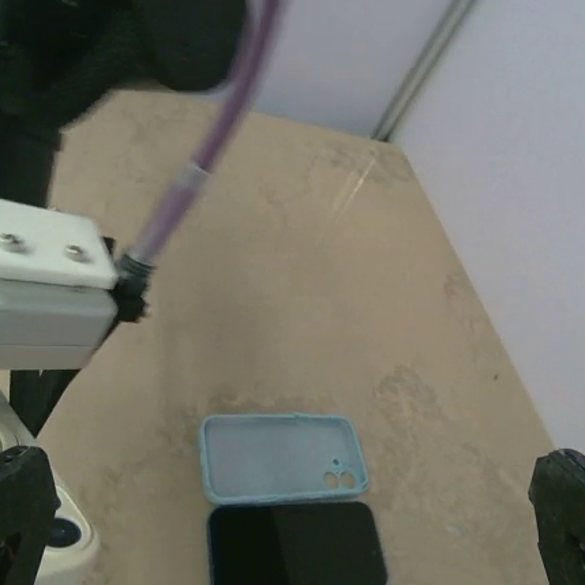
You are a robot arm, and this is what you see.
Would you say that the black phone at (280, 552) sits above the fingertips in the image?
No.
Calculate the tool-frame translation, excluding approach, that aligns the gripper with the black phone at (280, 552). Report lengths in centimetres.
The sideways and vertical offset from the gripper's axis to the black phone at (280, 552) is 1.0 cm to the left and 29.1 cm down.
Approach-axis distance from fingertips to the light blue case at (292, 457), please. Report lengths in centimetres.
Approx. 29.3 cm.
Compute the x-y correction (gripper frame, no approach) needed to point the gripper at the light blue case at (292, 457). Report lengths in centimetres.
Move 0.1 cm to the left and 26.8 cm down.
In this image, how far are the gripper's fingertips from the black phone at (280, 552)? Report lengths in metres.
Around 0.360 m to the black phone at (280, 552).
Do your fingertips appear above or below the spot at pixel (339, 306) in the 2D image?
The fingertips appear below the spot at pixel (339, 306) in the 2D image.
